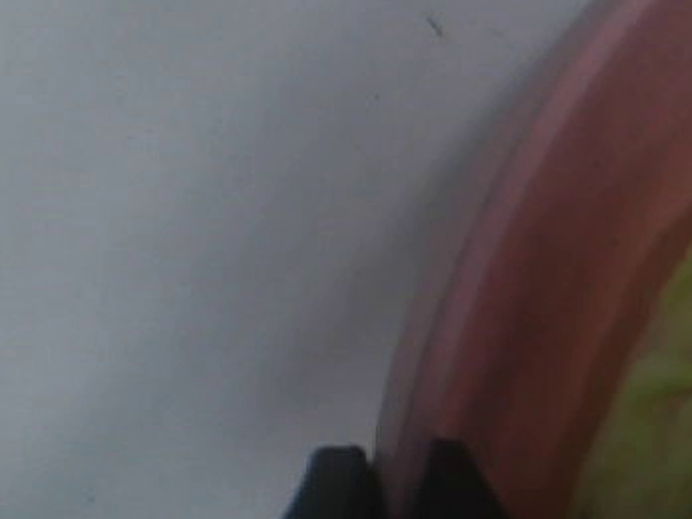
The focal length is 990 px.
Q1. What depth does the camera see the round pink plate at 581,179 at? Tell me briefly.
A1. From the lens, the round pink plate at 581,179 is about 13.9 cm away.

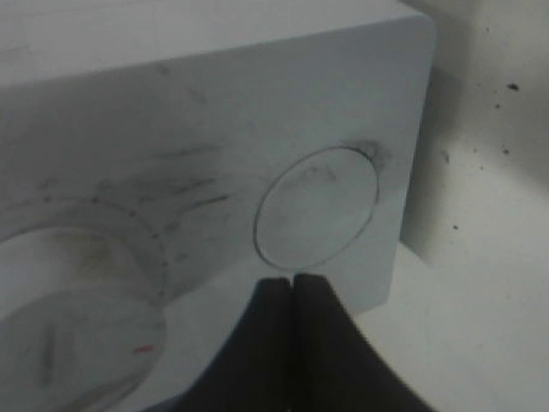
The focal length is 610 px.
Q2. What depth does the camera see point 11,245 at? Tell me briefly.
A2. From the lens, point 11,245 is about 10.7 cm away.

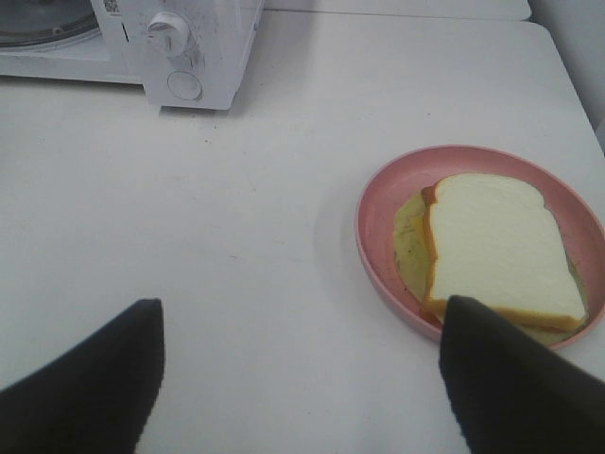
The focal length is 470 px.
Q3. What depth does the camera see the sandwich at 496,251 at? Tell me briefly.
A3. From the lens, the sandwich at 496,251 is about 36.2 cm away.

